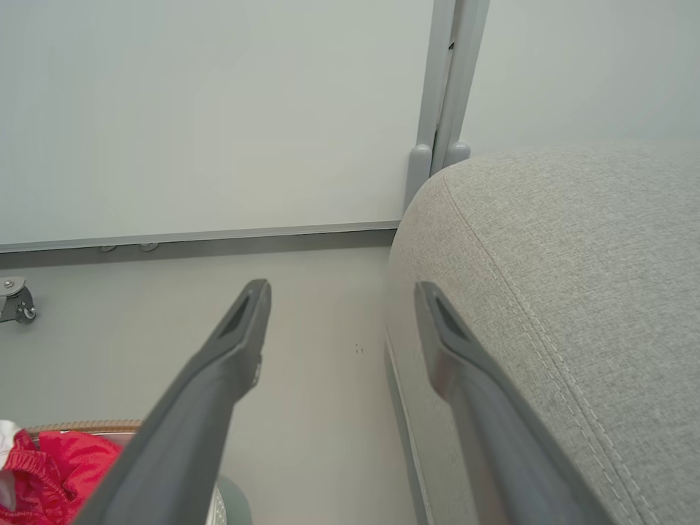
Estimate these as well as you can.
> Checking: how far is point <76, 48> from my camera right now (mm)? Leave out the unit.
519
> Estimate the distance from the camera to point <91, 404>. Use mm. Leave out the unit.
526
> Who's closer to the camera, point <189, 141> or point <555, 280>?
point <555, 280>
> Depth estimate for point <168, 360>, please. Use mm. Leave out the unit.
594
